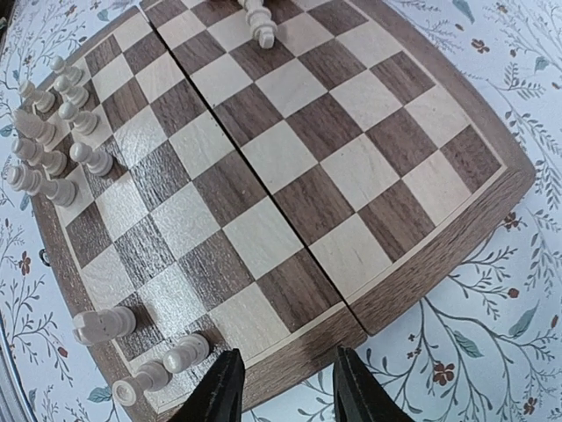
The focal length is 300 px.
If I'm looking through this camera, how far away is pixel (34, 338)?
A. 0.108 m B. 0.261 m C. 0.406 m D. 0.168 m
D.
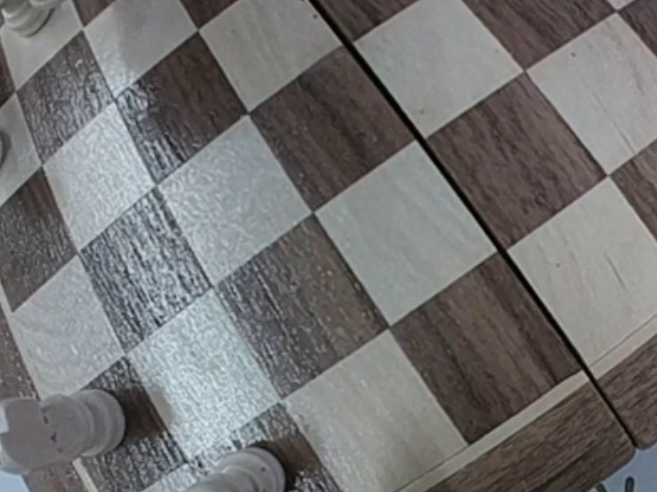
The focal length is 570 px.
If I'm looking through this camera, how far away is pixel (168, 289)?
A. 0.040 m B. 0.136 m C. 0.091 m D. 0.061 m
B.
